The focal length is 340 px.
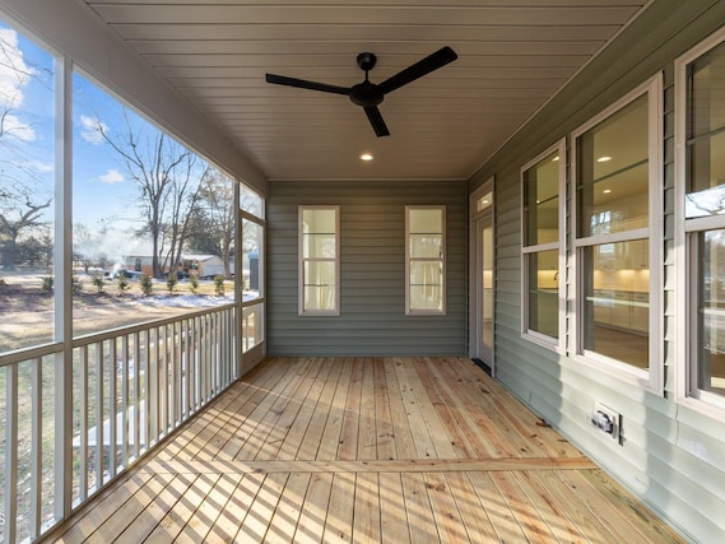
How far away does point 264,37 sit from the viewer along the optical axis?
80.1 inches

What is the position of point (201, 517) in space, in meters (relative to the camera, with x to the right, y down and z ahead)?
(-0.82, 1.27, 1.79)

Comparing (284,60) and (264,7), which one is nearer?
(264,7)

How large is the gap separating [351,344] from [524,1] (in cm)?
416

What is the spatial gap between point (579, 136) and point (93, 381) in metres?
3.55

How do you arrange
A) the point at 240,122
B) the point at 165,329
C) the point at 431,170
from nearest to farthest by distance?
1. the point at 165,329
2. the point at 240,122
3. the point at 431,170

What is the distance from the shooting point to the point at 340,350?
4962mm

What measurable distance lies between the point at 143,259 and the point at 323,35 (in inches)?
76.3

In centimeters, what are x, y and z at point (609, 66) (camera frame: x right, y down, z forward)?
(154, -128, 209)

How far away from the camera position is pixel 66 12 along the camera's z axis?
5.73 feet

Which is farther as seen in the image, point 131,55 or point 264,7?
point 131,55

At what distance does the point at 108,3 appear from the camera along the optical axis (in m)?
1.79

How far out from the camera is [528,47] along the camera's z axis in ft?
6.90

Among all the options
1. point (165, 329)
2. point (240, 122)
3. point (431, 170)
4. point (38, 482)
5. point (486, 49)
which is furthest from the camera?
point (431, 170)

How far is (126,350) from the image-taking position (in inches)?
90.0

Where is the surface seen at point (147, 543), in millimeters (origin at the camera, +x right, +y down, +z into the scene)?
(-998, 1264, 1621)

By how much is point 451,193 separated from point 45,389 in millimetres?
4649

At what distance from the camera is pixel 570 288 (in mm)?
2495

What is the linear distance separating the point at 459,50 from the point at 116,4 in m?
1.91

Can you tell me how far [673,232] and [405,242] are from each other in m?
3.43

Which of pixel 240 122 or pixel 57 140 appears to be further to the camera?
pixel 240 122

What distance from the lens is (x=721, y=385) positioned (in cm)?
147

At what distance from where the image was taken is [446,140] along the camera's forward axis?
356 centimetres
